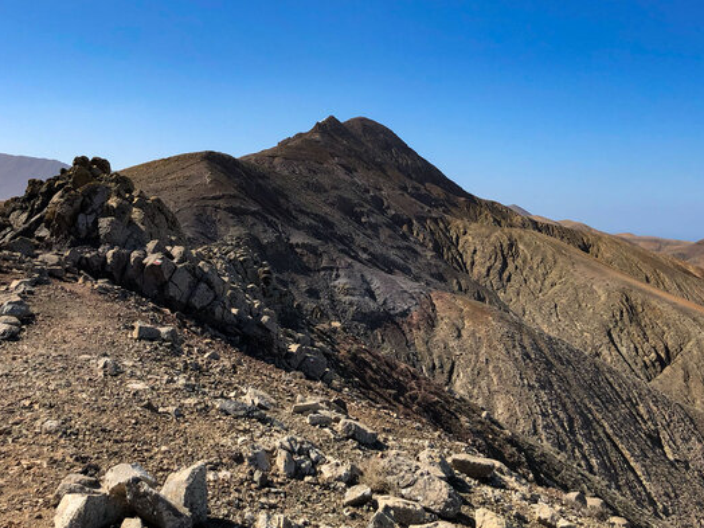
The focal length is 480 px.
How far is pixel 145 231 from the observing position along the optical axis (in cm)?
1581

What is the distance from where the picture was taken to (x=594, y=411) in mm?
33517

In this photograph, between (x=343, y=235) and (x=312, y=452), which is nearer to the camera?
(x=312, y=452)

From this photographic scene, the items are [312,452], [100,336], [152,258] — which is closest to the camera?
[312,452]

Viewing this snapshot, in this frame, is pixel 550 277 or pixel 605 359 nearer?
pixel 605 359

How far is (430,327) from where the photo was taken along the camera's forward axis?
42198mm

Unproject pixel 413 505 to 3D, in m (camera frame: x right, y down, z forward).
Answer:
(0.73, 2.93, 5.93)

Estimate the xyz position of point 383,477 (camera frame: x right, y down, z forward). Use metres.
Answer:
(0.42, 2.92, 6.67)

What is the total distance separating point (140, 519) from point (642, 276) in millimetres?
85634

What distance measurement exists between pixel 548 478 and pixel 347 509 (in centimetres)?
1447

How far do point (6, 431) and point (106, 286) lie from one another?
271 inches

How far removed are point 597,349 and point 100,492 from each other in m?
57.2

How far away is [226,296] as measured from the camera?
13.7m

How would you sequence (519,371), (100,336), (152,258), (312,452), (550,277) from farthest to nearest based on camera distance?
(550,277)
(519,371)
(152,258)
(100,336)
(312,452)

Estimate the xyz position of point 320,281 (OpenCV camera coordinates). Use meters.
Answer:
(-3.02, 1.63, 44.96)

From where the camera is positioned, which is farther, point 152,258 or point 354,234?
point 354,234

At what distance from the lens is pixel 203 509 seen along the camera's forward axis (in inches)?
187

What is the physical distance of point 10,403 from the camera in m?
6.43

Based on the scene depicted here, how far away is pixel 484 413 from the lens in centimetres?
2068

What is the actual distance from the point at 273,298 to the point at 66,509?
52.3ft

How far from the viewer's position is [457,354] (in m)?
38.9

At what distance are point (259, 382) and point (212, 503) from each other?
202 inches

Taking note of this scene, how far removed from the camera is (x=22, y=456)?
5.37m
